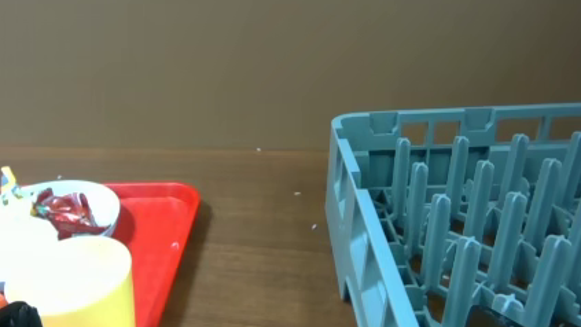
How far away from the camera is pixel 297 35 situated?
1.902ft

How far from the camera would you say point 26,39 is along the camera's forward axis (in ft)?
2.013

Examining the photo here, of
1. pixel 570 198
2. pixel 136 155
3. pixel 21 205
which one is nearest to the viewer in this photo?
pixel 21 205

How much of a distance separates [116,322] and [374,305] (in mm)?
159

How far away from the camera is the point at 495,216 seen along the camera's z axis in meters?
0.413

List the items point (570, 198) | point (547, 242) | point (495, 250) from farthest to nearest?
1. point (570, 198)
2. point (495, 250)
3. point (547, 242)

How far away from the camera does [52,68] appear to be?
24.75 inches

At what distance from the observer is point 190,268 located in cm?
40.6

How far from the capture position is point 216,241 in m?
0.444

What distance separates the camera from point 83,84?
635 millimetres

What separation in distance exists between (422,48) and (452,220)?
237 millimetres

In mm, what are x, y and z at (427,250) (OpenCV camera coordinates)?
(102, 65, 345)

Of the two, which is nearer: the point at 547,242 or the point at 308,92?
the point at 547,242

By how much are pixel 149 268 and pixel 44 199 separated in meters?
0.149

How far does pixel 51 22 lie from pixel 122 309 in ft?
1.633

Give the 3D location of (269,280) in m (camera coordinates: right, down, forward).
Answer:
(-0.019, 0.103, 0.390)

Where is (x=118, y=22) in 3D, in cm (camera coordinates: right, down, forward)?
(-23.7, -19.4, 59.2)

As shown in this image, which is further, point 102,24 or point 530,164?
point 102,24

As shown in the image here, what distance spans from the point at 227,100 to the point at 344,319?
37.1 cm

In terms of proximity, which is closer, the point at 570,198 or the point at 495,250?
the point at 495,250

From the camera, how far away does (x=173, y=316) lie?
35.2 cm

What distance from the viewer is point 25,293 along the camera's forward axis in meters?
0.253

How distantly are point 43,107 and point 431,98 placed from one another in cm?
57.1
